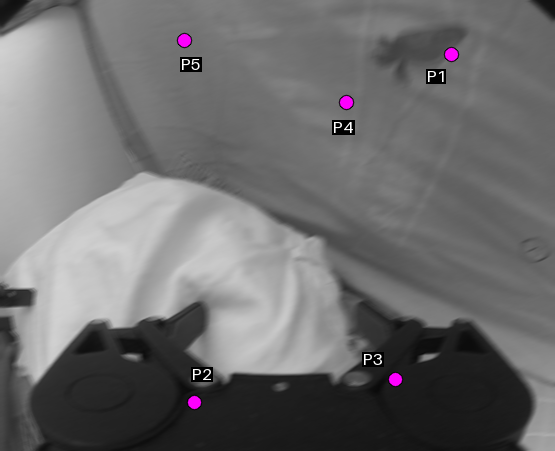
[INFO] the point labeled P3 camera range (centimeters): 5.2
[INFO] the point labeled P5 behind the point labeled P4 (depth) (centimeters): 2.9
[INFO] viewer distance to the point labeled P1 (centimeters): 9.4
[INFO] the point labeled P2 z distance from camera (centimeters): 4.7
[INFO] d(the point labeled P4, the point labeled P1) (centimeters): 8.5
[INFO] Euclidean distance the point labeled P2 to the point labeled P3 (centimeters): 4.7
